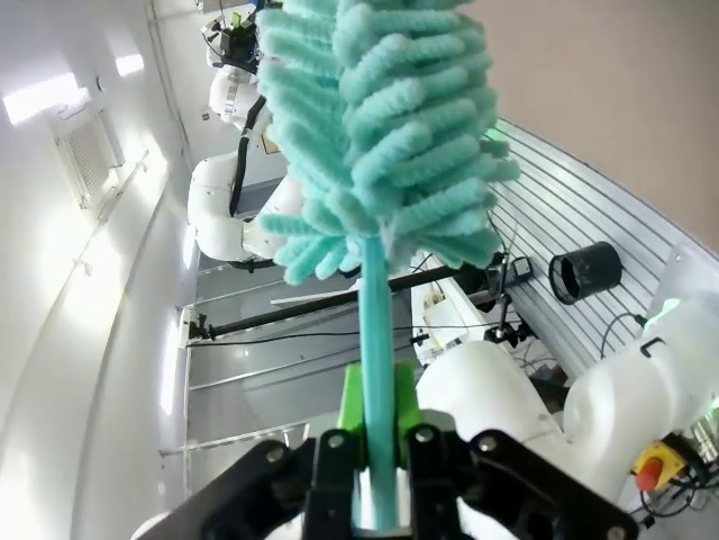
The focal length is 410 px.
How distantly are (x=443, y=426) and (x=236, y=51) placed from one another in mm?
1015

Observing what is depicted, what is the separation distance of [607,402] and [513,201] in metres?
0.574

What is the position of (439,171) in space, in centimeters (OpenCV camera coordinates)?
(2.7, -3.4, 12.2)

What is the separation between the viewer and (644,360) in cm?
31.6

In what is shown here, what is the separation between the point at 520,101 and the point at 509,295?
47.6 cm

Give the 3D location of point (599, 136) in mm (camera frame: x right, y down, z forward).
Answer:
(275, -161, 375)

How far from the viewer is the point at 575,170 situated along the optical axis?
0.567 metres

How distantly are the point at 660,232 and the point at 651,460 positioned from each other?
317 millimetres

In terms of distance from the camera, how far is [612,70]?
316 mm

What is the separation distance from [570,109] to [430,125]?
1.351ft

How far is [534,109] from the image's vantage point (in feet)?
1.590

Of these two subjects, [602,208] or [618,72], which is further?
[602,208]

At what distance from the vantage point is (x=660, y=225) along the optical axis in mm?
415

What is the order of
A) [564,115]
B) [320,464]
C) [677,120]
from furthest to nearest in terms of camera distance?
[564,115]
[677,120]
[320,464]

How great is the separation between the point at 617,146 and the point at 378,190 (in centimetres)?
37.7

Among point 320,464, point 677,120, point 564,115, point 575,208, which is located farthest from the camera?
point 575,208

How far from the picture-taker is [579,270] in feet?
1.741

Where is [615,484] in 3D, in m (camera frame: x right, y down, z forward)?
(0.236, 0.181, 0.279)

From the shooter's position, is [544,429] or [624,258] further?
[624,258]

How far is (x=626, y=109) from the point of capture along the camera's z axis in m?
0.321

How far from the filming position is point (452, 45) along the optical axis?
0.370ft

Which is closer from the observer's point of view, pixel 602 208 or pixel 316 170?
pixel 316 170

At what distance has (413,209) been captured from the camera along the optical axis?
4.86 inches
